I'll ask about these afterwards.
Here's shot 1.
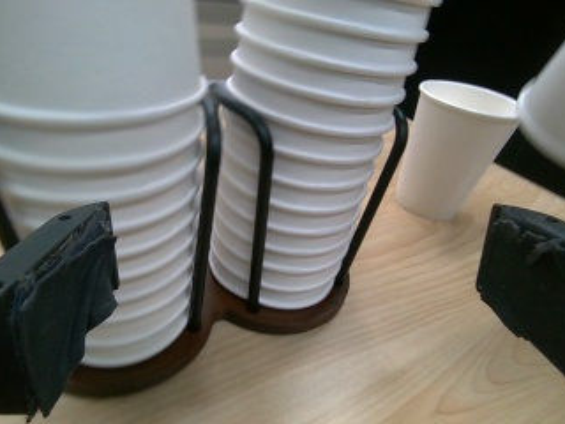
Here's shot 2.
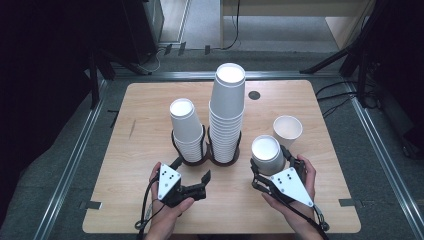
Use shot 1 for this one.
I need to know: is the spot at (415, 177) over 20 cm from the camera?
yes

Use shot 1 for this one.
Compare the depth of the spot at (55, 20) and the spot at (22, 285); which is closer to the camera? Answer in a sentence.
The spot at (22, 285) sits closer.

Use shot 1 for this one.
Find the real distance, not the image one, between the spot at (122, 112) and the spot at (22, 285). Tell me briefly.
Around 7.3 cm, point to point.

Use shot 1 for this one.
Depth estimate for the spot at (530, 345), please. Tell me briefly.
Depth: 26.0 cm.

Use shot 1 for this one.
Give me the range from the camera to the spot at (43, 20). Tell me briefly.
9.9 cm from the camera.

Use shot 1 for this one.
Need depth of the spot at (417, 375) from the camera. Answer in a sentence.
I'd say 22.5 cm.

